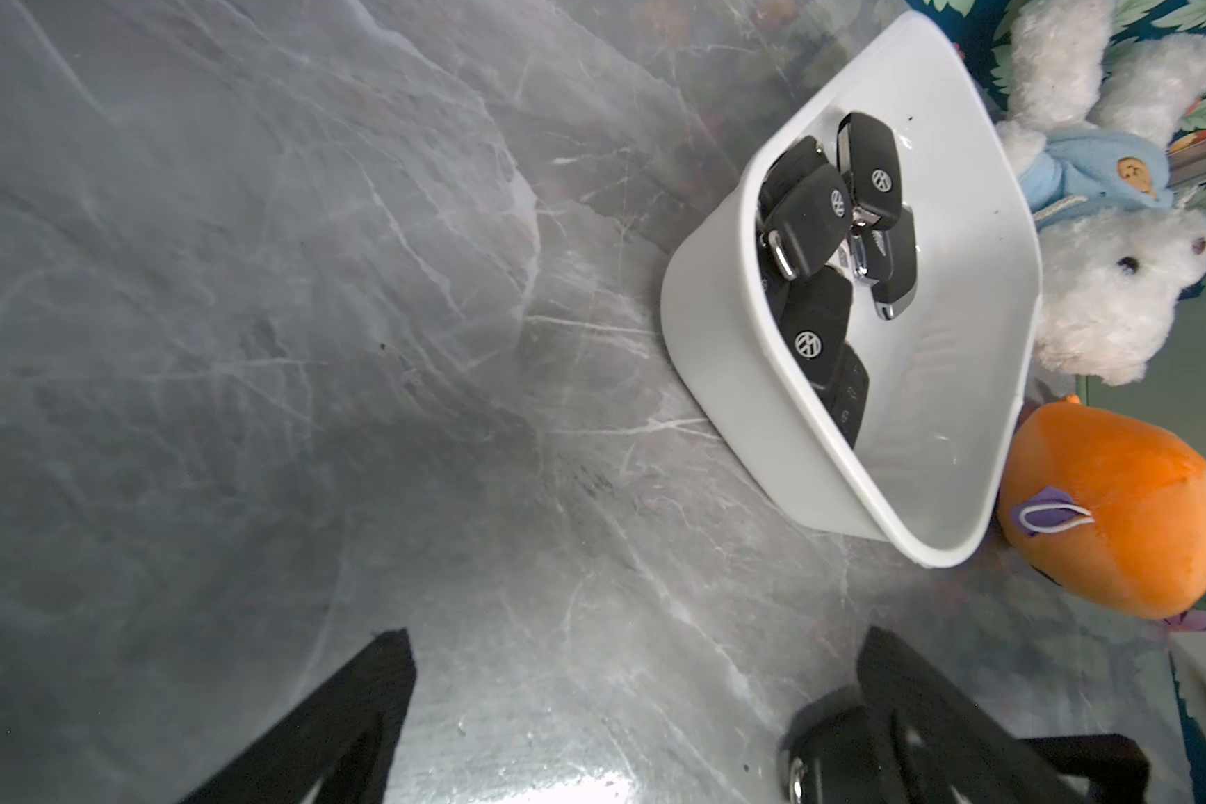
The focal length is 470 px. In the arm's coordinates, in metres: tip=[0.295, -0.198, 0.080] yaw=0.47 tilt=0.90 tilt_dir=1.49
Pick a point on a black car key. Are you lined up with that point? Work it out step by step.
Black car key: pixel (869, 156)
Spot straight below the gripper: (530, 606)
Gap right in the picture ≈ 0.161 m
Gap up in the picture ≈ 0.202 m
Picture right, in the arm's axes = (cos(yaw), sin(yaw)) = (cos(0.47), sin(0.47)) = (0.892, 0.453)
Picture up, in the arm's axes = (-sin(yaw), cos(yaw)) = (-0.453, 0.892)
Move = gap right × picture right + gap up × picture up = 0.161 × (0.892, 0.453) + 0.202 × (-0.453, 0.892) = (0.052, 0.253) m
New position = tip + move = (0.295, -0.198) + (0.052, 0.253) = (0.347, 0.055) m
Length of the move = √(0.052² + 0.253²) = 0.258 m
Lined up (within 0.02 m)? 0.258 ≥ 0.02, so no
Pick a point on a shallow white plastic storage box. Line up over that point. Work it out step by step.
Shallow white plastic storage box: pixel (897, 75)
Spot straight below the gripper: (530, 606)
Gap right in the picture ≈ 0.168 m
Gap up in the picture ≈ 0.242 m
Picture right, in the arm's axes = (cos(yaw), sin(yaw)) = (cos(0.47), sin(0.47)) = (0.892, 0.453)
Picture up, in the arm's axes = (-sin(yaw), cos(yaw)) = (-0.453, 0.892)
Move = gap right × picture right + gap up × picture up = 0.168 × (0.892, 0.453) + 0.242 × (-0.453, 0.892) = (0.040, 0.292) m
New position = tip + move = (0.295, -0.198) + (0.040, 0.292) = (0.335, 0.094) m
Length of the move = √(0.040² + 0.292²) = 0.295 m
Lined up already (within 0.02 m)? 0.295 ≥ 0.02, so no
